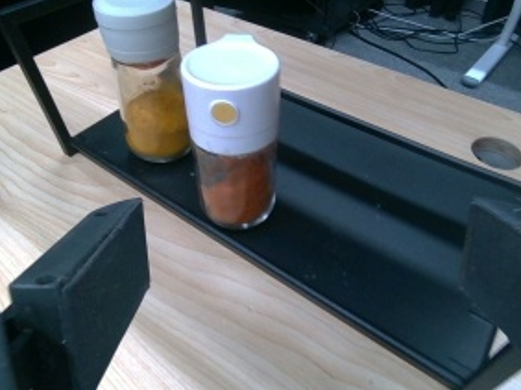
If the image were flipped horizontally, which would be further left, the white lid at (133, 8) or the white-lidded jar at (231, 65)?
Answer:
The white-lidded jar
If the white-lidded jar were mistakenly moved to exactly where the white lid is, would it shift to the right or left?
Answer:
Left
